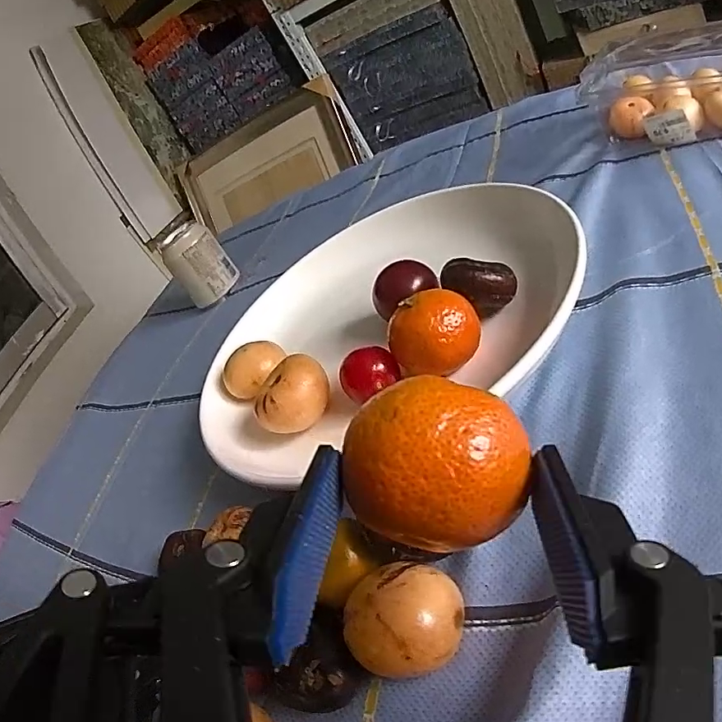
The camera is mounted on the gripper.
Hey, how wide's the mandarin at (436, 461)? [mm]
approximately 43 mm
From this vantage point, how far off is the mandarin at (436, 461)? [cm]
approximately 10.5 cm
